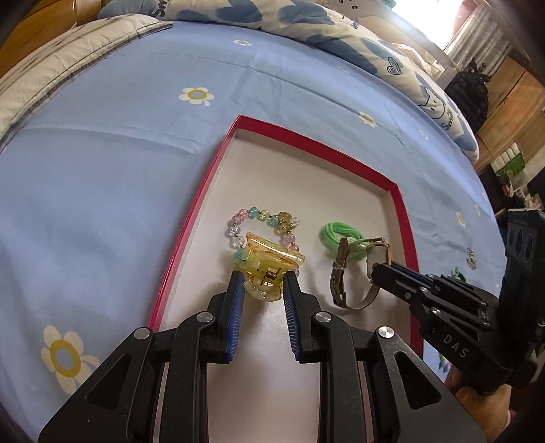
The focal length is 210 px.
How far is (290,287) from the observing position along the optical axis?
0.10 meters

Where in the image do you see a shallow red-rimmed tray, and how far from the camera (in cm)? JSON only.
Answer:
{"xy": [404, 211], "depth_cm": 20.7}

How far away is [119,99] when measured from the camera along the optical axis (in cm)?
18.9

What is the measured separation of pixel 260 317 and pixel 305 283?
0.146ft

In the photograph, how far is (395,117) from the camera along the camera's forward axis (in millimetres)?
429

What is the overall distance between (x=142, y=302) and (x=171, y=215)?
67 millimetres

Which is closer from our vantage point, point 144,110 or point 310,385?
point 310,385

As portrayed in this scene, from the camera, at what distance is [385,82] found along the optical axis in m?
0.55

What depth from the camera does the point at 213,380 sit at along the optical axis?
0.10 metres

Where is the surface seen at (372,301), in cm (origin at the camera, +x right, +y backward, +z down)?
(9.2, -15.0, 6.4)

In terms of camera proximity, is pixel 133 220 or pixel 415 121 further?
pixel 415 121

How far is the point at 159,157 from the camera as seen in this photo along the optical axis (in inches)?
6.64

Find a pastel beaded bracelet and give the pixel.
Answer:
(254,215)

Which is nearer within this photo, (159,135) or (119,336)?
(119,336)

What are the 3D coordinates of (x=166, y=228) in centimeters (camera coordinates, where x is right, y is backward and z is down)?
(-7.1, -14.2, 0.3)

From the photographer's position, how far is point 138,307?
11.0cm

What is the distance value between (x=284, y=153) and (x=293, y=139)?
0.02 metres

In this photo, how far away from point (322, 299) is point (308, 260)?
0.03m

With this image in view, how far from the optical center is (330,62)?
488mm
